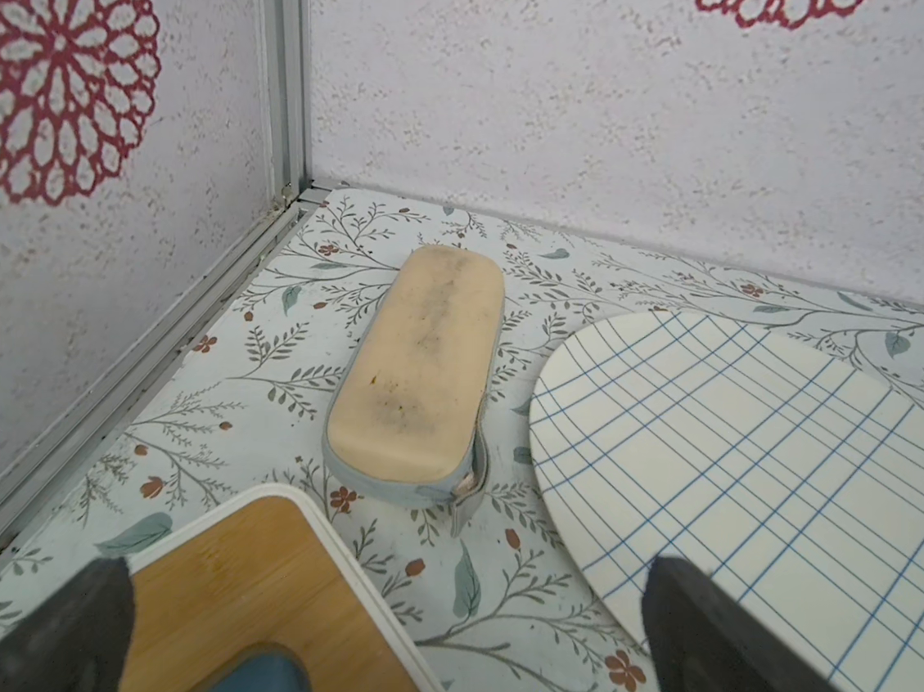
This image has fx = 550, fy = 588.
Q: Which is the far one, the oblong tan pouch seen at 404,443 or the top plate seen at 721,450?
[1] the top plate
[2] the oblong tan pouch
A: 1
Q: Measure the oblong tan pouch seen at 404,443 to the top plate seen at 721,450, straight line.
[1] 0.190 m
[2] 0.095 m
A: 1
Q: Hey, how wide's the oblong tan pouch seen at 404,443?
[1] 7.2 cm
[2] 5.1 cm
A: 1
